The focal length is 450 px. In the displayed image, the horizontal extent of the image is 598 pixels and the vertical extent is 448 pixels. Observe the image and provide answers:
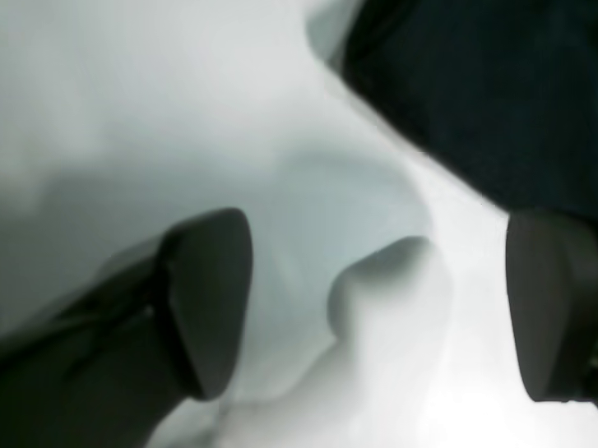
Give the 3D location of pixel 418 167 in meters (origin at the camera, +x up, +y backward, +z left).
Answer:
(0.018, -0.142, -0.039)

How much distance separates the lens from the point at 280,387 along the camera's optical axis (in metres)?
0.127

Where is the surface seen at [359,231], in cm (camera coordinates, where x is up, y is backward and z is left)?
(-0.2, -13.7, -1.9)

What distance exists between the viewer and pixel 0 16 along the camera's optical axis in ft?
0.448

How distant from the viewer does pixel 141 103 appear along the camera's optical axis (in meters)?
0.137

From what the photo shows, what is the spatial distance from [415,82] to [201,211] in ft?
0.262

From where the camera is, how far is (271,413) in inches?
4.96

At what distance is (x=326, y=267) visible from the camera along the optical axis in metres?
0.134

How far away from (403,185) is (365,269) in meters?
0.030

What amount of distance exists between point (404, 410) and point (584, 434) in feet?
0.214

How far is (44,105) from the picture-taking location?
134mm

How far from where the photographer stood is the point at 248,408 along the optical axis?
126 millimetres

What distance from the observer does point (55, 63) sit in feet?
0.447

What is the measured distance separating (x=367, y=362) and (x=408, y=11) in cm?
11.7

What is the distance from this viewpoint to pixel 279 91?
14.1 centimetres

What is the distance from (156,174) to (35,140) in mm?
30

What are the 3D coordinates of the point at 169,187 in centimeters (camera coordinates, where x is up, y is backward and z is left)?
(1.0, -13.4, 3.5)

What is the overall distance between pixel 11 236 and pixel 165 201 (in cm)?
3.7
